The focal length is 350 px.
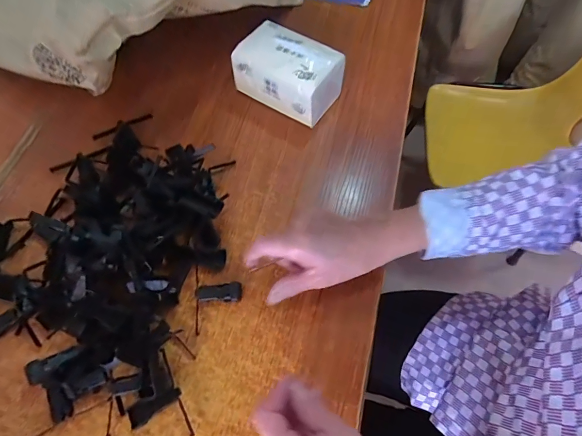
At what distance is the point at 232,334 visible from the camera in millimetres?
375

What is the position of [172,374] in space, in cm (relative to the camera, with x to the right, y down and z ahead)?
(-12.1, 16.0, 35.7)

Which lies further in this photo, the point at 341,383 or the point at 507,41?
the point at 507,41

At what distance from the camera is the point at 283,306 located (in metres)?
0.388

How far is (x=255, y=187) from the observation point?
1.505 ft

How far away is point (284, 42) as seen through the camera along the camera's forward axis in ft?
1.500

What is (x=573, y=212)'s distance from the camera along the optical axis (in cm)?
32.4

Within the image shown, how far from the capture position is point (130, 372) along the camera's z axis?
1.152 feet

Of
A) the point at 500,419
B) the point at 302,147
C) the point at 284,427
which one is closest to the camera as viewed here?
the point at 284,427

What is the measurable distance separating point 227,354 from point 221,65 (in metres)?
0.415

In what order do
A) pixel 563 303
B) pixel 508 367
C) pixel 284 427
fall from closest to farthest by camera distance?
pixel 284 427, pixel 563 303, pixel 508 367

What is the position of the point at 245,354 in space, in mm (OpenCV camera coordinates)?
(-47, 143, 365)

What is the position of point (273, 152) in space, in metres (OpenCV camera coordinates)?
(-0.023, -0.090, 0.478)

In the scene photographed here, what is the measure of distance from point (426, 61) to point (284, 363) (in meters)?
1.055

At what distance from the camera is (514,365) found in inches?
13.98

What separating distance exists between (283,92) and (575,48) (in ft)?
3.048

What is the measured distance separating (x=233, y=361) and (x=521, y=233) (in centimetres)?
31.4

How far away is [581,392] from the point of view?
0.246m

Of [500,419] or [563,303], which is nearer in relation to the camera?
[563,303]

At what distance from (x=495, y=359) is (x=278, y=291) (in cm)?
25.0

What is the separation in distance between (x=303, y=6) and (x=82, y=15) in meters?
0.385

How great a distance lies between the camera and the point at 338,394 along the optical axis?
34.7 cm

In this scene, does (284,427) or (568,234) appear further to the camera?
(568,234)
